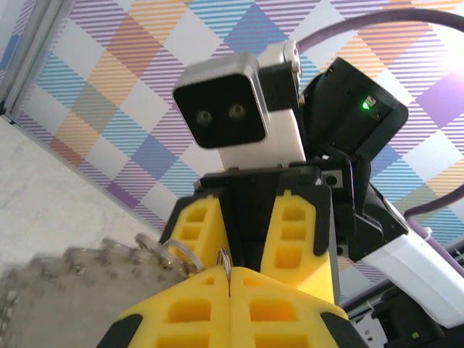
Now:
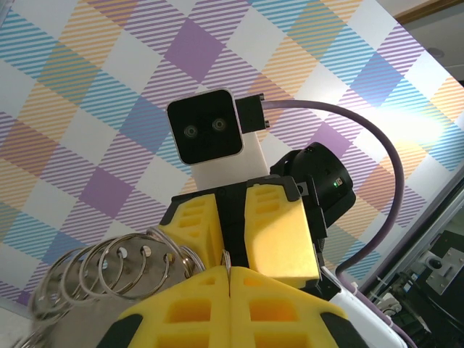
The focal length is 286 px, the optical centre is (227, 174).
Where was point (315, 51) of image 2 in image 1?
out of view
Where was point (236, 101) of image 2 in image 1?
moved
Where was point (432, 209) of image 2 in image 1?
out of view
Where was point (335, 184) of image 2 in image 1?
moved
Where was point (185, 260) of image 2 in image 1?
moved
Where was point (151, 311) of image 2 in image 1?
on the gripper
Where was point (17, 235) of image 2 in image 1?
[113, 130]
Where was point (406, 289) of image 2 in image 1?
out of view
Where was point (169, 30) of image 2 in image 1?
out of view
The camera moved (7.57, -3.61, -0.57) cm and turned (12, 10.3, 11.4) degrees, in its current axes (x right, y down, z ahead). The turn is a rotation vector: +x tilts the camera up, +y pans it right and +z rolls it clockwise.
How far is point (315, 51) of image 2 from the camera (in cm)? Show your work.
In image 1: out of view, so can't triangulate
Depth by eye ≈ 57.9 cm
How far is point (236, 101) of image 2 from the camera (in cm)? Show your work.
In image 1: it moved, so can't triangulate
Depth by eye ≈ 17.7 cm
